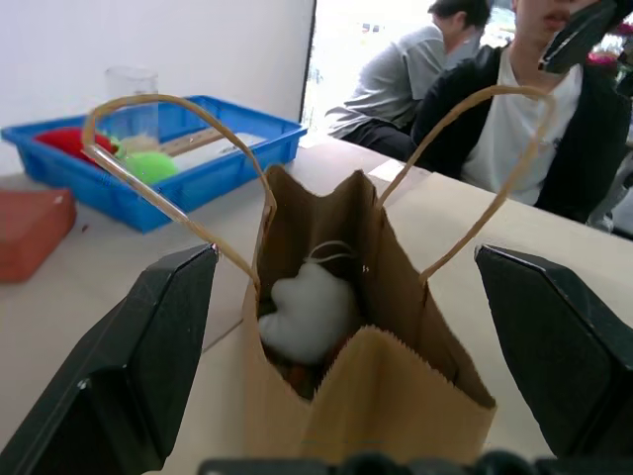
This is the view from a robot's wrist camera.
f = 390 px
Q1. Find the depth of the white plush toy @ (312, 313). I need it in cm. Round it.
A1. Somewhere near 28 cm.

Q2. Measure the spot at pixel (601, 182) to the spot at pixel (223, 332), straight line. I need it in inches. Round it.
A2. roughly 39 in

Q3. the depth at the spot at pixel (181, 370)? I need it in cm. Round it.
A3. 8 cm.

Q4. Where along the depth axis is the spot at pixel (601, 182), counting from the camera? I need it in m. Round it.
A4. 0.92 m.

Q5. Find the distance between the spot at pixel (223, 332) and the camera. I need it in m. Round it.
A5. 0.33 m.

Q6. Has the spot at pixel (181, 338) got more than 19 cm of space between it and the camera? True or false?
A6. false

